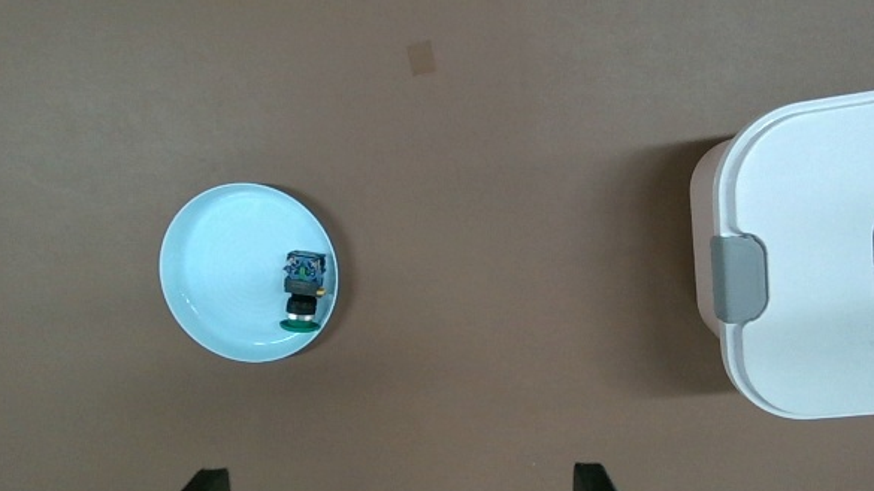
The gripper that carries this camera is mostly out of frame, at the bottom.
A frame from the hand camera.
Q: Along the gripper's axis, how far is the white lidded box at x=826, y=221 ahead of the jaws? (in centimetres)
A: about 24.9 centimetres
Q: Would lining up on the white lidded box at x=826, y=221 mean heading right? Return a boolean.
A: true
